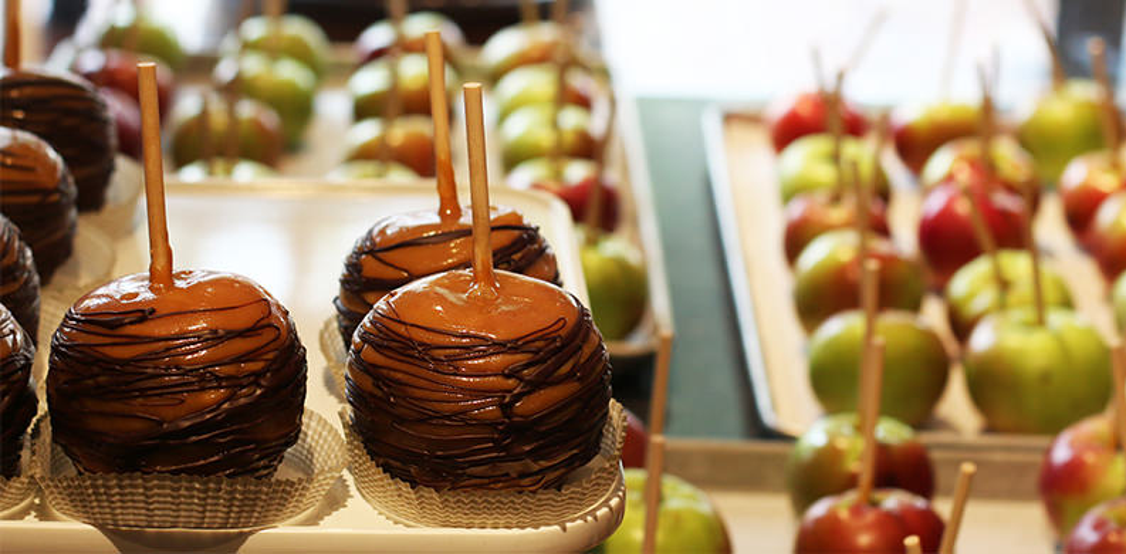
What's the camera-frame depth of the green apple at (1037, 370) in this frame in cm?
119.0
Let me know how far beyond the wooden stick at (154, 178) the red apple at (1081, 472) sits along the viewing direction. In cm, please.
34.7
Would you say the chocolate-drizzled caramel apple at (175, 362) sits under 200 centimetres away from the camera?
yes
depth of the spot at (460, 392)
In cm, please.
73.2
